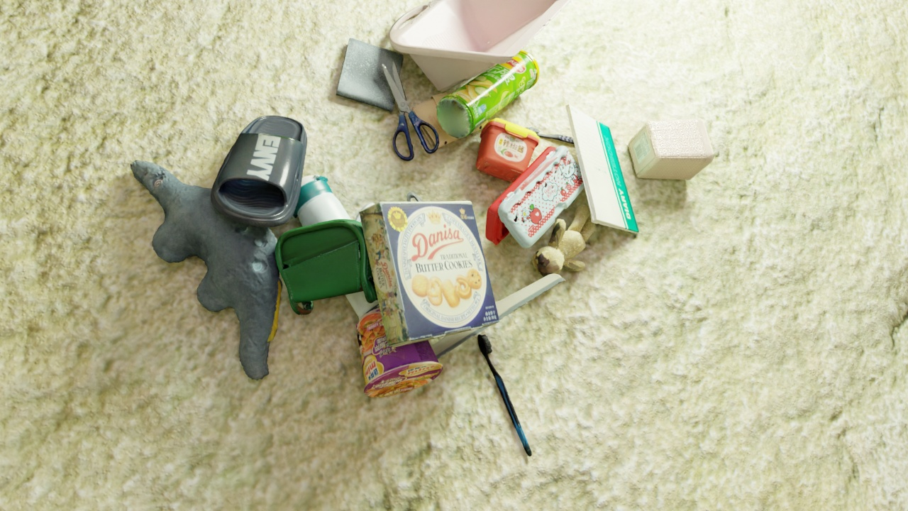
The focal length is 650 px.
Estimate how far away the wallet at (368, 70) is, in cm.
108.5
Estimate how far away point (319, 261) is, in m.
0.835
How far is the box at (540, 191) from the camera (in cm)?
102.5
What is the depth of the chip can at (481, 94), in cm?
108.3
